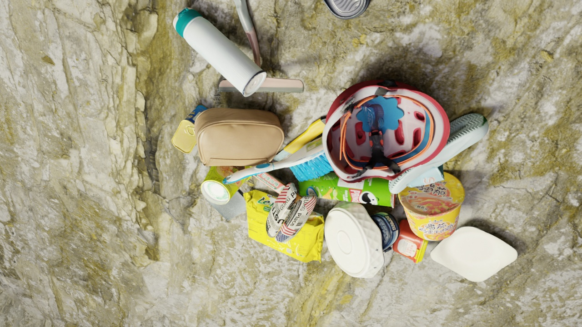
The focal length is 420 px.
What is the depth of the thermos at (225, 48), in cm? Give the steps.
Edges: (178, 12), (259, 88)
Actual size parallel to the image plane: about 23.2 cm
Size in the image = sqrt((259 - 178)^2 + (88 - 12)^2) = 111 px
Distance = focal length * actual size / size in the image = 420 * 23.2 / 111 = 87.8 cm
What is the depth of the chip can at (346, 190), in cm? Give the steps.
Edges: (298, 183), (395, 195)
Actual size parallel to the image plane: about 23.9 cm
Size in the image = sqrt((395 - 298)^2 + (195 - 183)^2) = 98 px
Distance = focal length * actual size / size in the image = 420 * 23.9 / 98 = 102.4 cm
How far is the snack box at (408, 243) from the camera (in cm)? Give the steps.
Edges: (399, 225), (428, 242)
Actual size parallel to the image plane: about 8.5 cm
Size in the image = sqrt((428 - 399)^2 + (242 - 225)^2) = 34 px
Distance = focal length * actual size / size in the image = 420 * 8.5 / 34 = 105.0 cm
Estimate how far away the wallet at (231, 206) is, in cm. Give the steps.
Edges: (212, 206), (243, 193)
Actual size parallel to the image plane: about 9.8 cm
Size in the image = sqrt((243 - 212)^2 + (206 - 193)^2) = 34 px
Distance = focal length * actual size / size in the image = 420 * 9.8 / 34 = 121.1 cm
